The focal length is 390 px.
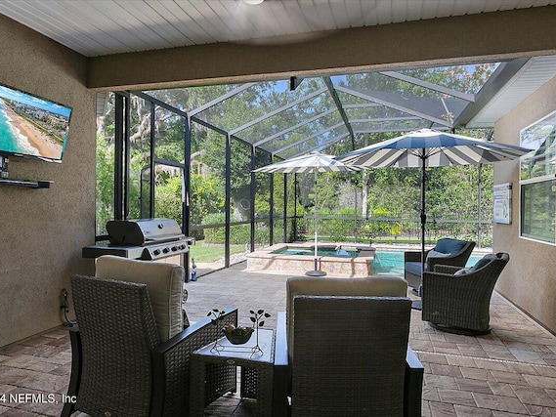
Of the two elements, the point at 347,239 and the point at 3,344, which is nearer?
the point at 3,344

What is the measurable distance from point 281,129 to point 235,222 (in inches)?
90.6

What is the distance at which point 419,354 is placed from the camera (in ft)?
11.6

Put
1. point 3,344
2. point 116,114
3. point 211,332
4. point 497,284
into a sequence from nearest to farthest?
point 211,332 < point 3,344 < point 116,114 < point 497,284

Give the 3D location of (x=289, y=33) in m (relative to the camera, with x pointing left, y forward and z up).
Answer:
(-0.11, 3.78, 1.68)

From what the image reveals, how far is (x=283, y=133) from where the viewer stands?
9007 mm

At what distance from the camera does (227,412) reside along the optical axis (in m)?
2.47

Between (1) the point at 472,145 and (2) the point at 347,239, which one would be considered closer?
(1) the point at 472,145

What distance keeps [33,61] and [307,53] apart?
2.65m

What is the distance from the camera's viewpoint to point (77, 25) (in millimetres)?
3672

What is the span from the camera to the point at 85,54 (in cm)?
444

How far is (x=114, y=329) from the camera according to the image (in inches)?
83.6

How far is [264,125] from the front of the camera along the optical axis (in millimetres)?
8254

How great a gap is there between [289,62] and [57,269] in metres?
3.23

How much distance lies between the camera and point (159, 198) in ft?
19.5

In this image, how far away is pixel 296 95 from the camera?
7.02m

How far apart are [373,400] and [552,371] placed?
227 cm

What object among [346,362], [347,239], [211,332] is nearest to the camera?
[346,362]

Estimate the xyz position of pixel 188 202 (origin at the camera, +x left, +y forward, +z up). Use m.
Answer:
(1.52, 6.65, 0.10)

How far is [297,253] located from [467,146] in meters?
4.66

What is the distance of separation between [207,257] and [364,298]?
605cm

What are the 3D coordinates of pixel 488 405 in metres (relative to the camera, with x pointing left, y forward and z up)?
(-1.40, 2.60, -1.31)

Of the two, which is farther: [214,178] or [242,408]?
[214,178]
